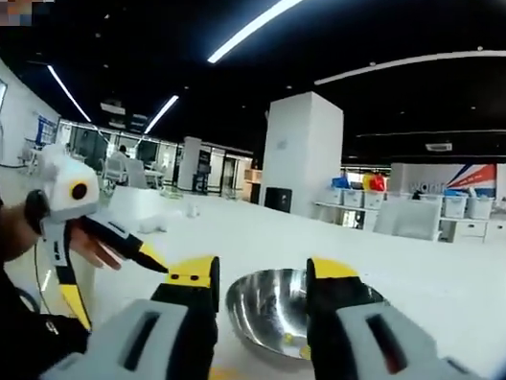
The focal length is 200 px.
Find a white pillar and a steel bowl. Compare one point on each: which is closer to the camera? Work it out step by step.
White pillar: pixel (303, 154), depth ≈ 301.1 cm
Steel bowl: pixel (266, 299), depth ≈ 23.4 cm
Depths: 23.4 < 301.1
Answer: steel bowl
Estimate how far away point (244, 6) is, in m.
1.740
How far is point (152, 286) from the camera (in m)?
0.280
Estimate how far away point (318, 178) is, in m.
3.037
